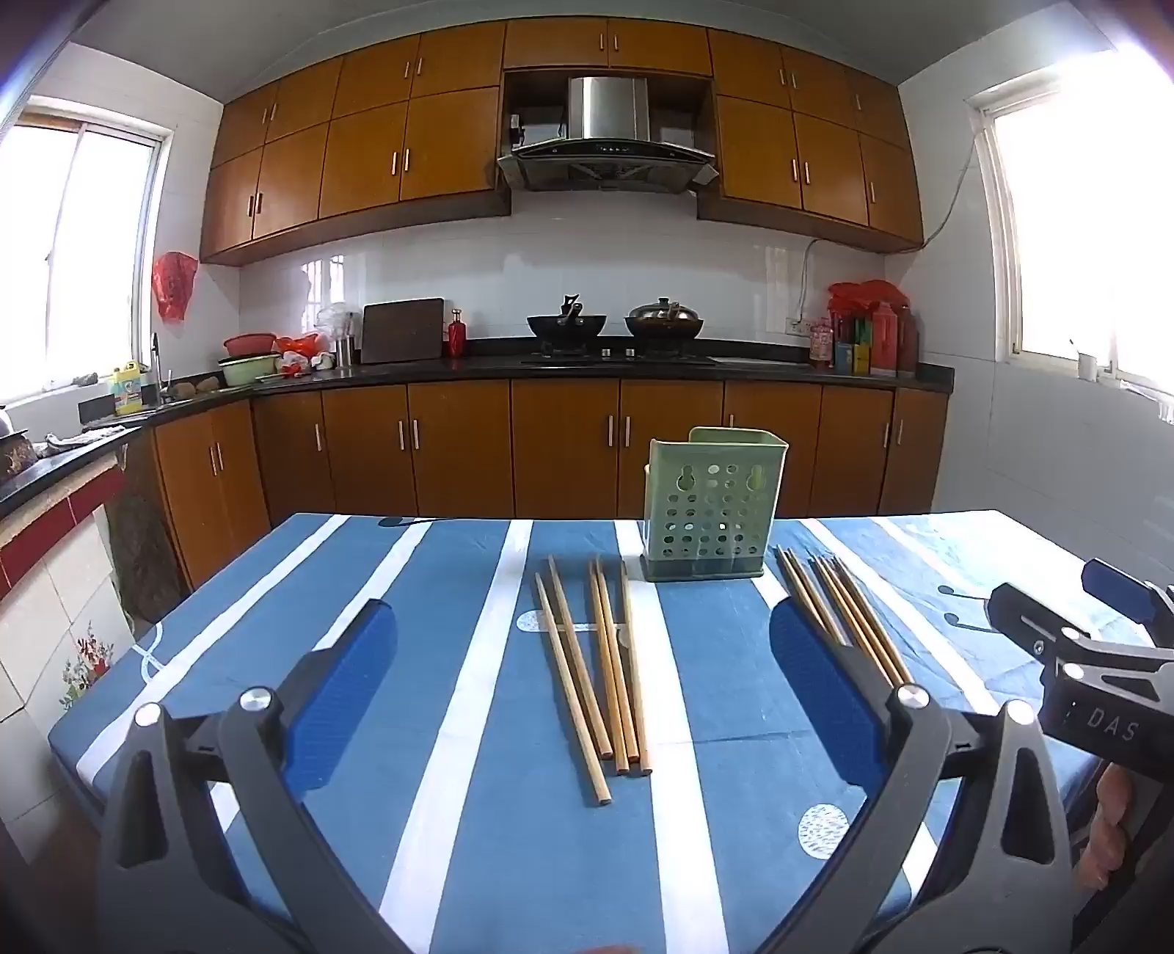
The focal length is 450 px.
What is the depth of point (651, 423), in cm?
157.7
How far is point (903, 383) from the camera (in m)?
1.534
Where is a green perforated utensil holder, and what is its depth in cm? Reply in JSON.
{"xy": [707, 505], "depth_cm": 41.6}
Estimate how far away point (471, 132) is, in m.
1.394
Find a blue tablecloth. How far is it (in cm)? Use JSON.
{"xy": [470, 844], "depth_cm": 16.9}
